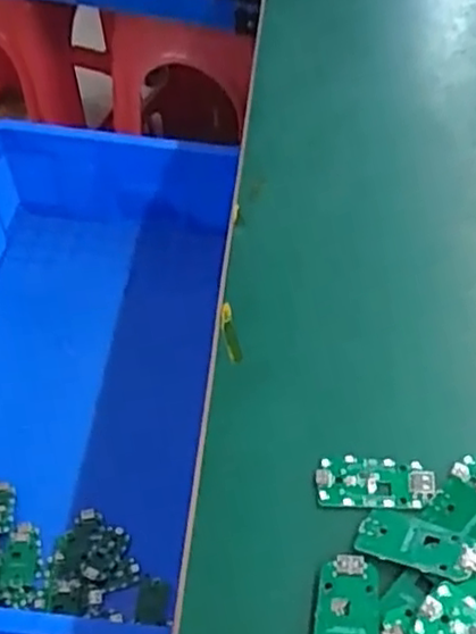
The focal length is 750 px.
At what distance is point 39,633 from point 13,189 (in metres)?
0.66

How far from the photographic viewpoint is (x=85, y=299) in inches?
41.93

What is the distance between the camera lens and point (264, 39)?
0.69 meters

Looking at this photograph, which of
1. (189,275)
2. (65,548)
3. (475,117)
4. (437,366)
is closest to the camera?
(437,366)

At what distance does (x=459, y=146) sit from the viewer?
61.4cm

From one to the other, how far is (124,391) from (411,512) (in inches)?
26.81

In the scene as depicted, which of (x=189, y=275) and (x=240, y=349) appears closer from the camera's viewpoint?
(x=240, y=349)

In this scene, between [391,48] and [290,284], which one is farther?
[391,48]

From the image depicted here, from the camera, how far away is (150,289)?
1.08 metres

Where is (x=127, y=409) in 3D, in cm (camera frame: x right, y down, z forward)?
(-14.6, 12.7, 101.7)

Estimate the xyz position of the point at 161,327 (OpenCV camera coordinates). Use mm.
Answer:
(-104, 19, 1066)

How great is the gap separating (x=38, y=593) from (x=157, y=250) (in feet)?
1.72

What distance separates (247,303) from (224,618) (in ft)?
0.69

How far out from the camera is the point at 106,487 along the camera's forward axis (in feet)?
3.17

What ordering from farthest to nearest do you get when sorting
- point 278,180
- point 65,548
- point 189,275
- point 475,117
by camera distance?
1. point 189,275
2. point 65,548
3. point 475,117
4. point 278,180

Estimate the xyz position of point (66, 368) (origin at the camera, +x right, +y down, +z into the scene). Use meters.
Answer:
(-0.225, 0.072, 1.014)

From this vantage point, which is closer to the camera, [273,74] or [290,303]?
[290,303]

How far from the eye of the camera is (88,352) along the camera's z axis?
3.394 feet

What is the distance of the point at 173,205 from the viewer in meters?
1.08

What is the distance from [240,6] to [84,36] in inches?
22.43

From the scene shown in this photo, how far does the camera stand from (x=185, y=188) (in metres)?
1.06

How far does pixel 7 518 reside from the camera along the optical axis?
0.80 meters

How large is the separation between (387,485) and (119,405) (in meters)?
0.66
